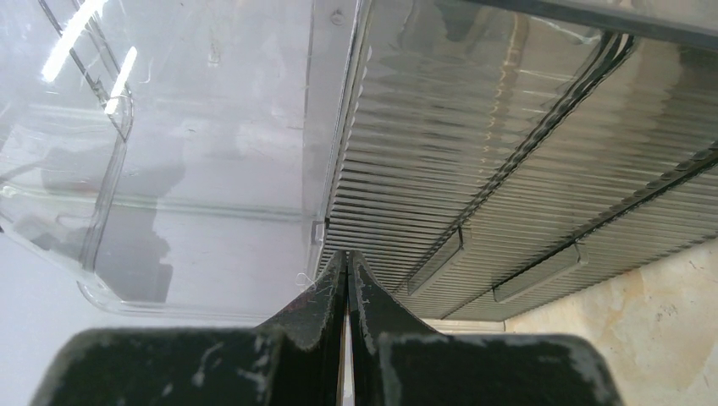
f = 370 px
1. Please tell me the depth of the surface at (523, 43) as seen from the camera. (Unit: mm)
approximately 71 mm
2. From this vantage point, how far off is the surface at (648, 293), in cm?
approximately 17.4 cm
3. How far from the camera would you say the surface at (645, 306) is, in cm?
approximately 17.4 cm
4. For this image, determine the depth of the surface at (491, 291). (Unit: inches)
approximately 8.3 in
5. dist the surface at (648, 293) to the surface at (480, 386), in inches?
approximately 7.7 in
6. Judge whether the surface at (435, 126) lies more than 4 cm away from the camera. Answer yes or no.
yes
